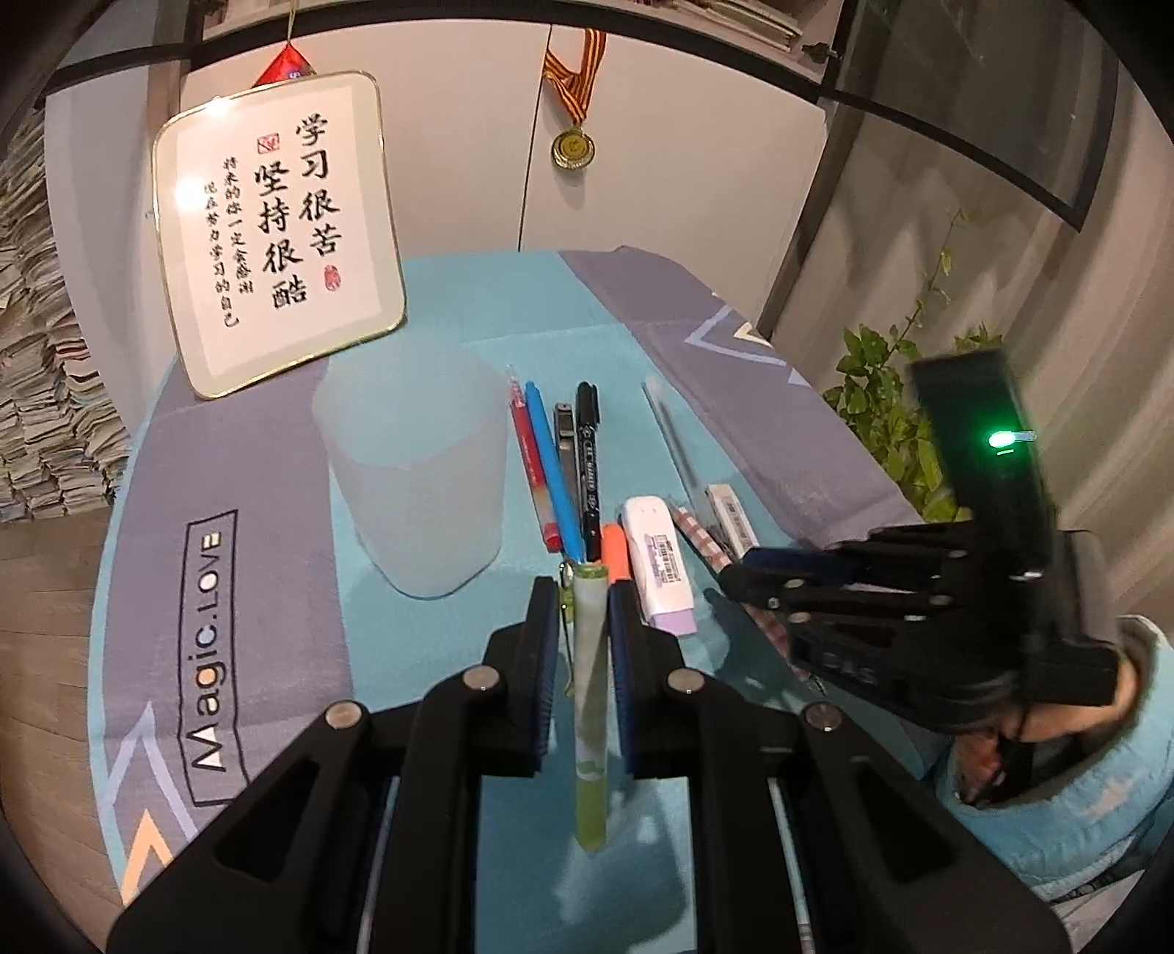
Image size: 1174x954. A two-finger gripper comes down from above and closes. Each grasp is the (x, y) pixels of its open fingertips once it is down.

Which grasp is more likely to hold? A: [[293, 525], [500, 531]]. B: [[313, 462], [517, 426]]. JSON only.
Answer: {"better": "B", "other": "slips"}

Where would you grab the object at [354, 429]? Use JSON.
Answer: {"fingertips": [[313, 468], [519, 429]]}

